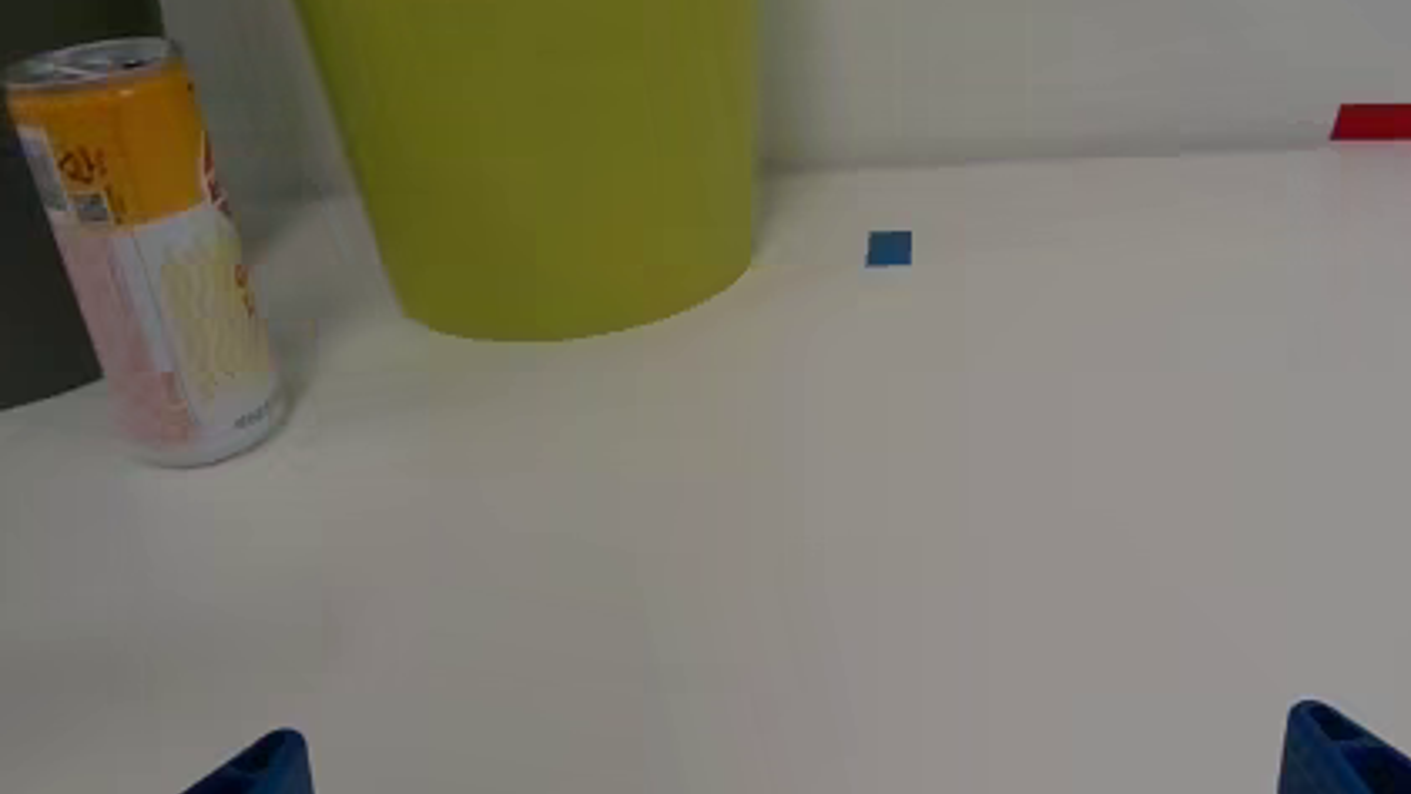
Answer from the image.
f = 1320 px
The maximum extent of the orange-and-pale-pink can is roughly fourteen centimetres.
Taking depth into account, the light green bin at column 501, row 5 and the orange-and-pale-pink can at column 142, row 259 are fourteen centimetres apart.
